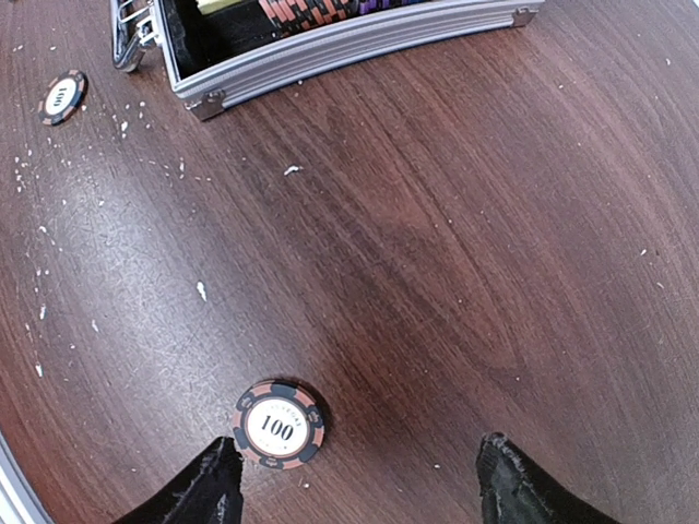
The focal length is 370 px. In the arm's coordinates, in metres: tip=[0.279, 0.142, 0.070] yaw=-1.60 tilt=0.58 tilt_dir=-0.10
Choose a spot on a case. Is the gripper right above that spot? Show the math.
Case: at (220, 70)
Where the gripper would land: (353, 409)
Error right in the image ≈ -0.056 m
Error up in the image ≈ 0.141 m
Image right, in the arm's axes = (cos(yaw), sin(yaw)) = (cos(-1.60), sin(-1.60)) = (-0.029, -1.000)
Image up, in the arm's axes = (-sin(yaw), cos(yaw)) = (1.000, -0.029)
Move = error right · image right + error up · image up = -0.056 · (-0.029, -1.000) + 0.141 · (1.000, -0.029) = (0.143, 0.052) m
Goal = tip + move = (0.279, 0.142) + (0.143, 0.052) = (0.422, 0.194) m
Distance to move = √(0.143² + 0.052²) = 0.152 m
Lined up (within 0.02 m)? 0.152 ≥ 0.02, so no
